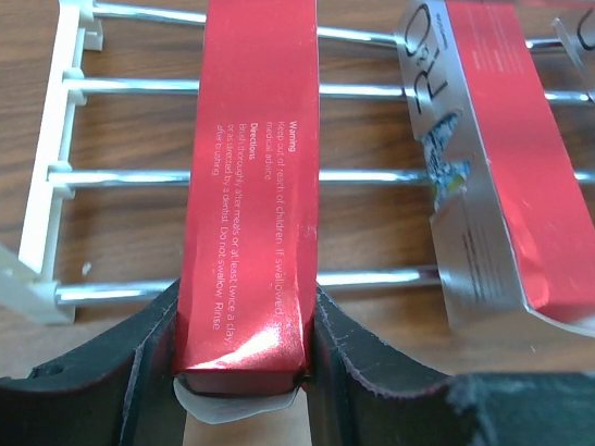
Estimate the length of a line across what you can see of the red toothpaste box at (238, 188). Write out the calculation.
Real size ≈ 3.7 cm
Edge pixels: (190, 184), (318, 196)
Apparent size = √((318 - 190)² + (196 - 184)²) = 129 px
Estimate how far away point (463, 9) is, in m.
0.212
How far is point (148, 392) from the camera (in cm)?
9.1
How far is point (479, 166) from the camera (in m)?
0.181
